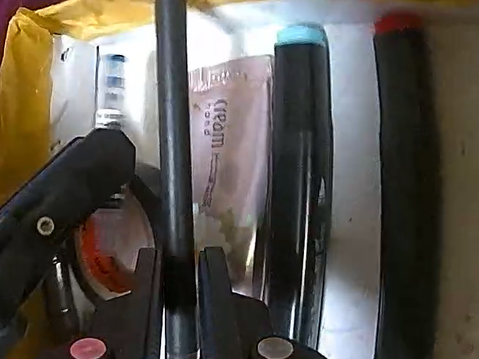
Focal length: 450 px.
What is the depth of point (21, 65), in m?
0.169
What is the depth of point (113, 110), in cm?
17.5
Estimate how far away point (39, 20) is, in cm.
15.9
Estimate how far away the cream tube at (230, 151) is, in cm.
14.0
